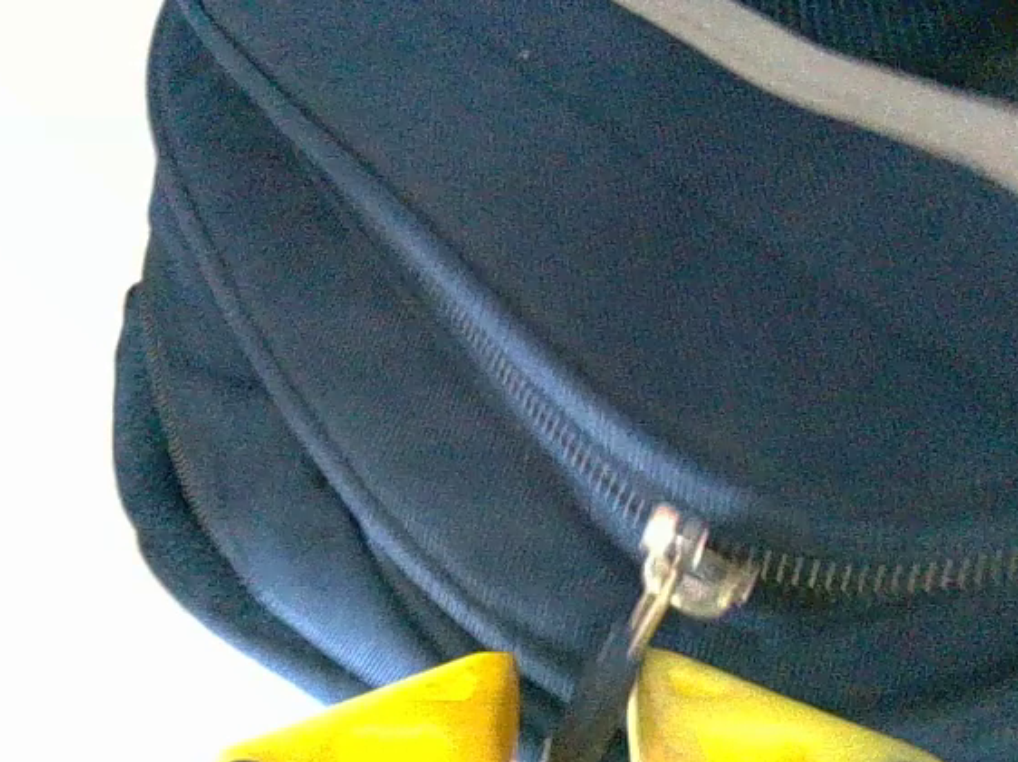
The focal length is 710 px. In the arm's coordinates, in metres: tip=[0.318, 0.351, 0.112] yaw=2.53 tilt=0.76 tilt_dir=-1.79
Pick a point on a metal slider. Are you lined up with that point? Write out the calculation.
Metal slider: at (685, 565)
Where the gripper would land if it went straight down: (573, 688)
Gap right in the image ≈ 0.016 m
Gap up in the image ≈ 0.015 m
Image right, in the arm's axes = (cos(yaw), sin(yaw)) = (cos(2.53), sin(2.53)) = (-0.819, 0.574)
Image up, in the arm's axes = (-sin(yaw), cos(yaw)) = (-0.574, -0.819)
Move = gap right × image right + gap up × image up = 0.016 × (-0.819, 0.574) + 0.015 × (-0.574, -0.819) = (-0.022, -0.003) m
New position = tip + move = (0.318, 0.351) + (-0.022, -0.003) = (0.296, 0.348) m
Distance to move = √((-0.022)² + (-0.003)²) = 0.022 m
Lined up (within 0.02 m)? 0.022 ≥ 0.02, so no
